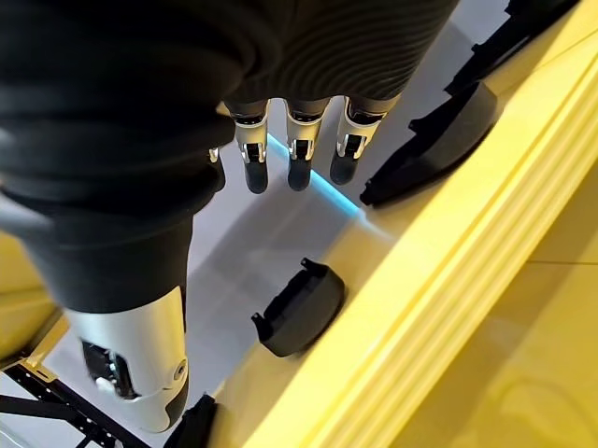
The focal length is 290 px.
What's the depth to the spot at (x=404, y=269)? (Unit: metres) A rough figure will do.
0.25 m
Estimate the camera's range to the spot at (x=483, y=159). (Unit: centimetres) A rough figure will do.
27 cm
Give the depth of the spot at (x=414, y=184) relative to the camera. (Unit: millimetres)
361 mm
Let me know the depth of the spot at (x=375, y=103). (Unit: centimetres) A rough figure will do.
12 cm
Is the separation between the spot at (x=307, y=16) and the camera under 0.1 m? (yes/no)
yes
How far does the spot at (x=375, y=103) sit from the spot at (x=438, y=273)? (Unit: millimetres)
139 mm
